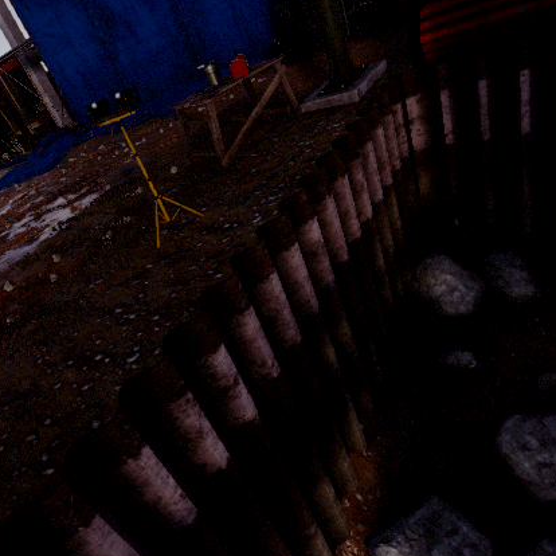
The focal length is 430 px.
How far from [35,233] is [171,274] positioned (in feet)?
13.9

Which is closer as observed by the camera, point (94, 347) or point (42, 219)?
point (94, 347)

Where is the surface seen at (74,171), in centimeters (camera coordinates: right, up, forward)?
(-519, 272, 1048)

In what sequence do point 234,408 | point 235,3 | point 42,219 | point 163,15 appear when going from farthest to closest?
point 163,15, point 235,3, point 42,219, point 234,408

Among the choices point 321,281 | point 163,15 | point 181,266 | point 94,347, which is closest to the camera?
point 94,347

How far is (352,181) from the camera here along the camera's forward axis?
5.87m

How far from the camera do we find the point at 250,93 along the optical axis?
7.18m

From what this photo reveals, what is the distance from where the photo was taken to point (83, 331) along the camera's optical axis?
12.0 ft

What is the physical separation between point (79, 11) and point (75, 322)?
16.9 m

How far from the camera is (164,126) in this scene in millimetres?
11105

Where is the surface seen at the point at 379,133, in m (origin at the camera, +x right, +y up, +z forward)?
(1.42, 2.06, 6.46)

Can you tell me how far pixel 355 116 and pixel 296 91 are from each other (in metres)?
2.87

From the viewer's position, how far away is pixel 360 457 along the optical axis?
20.3 ft

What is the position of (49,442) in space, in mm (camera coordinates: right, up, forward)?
(-1521, -1093, 2658)

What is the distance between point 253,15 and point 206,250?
1190 centimetres

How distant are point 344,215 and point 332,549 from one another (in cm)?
437

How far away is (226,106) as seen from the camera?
10.2m

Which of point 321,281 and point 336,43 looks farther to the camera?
point 336,43

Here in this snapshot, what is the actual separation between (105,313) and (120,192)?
12.1 feet

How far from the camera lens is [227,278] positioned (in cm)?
358

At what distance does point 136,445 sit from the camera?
2725 millimetres

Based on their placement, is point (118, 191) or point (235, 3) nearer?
point (118, 191)

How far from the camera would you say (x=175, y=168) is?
6963mm
